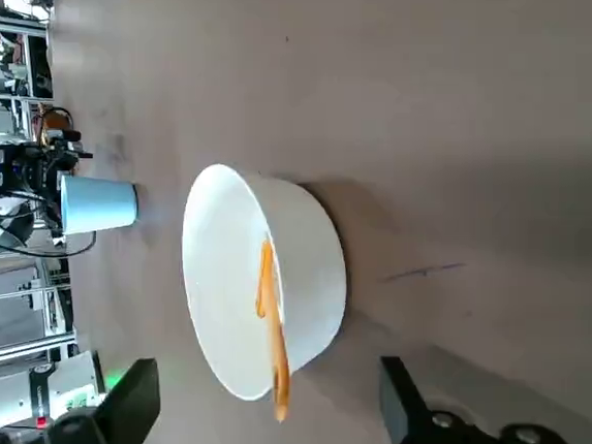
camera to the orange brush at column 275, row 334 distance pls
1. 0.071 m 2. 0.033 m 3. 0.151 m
3
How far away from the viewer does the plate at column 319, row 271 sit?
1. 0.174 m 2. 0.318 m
1
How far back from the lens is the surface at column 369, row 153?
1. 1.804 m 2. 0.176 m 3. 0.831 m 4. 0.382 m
2
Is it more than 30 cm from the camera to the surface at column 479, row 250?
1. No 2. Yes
1
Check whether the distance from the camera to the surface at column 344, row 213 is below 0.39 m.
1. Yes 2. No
1
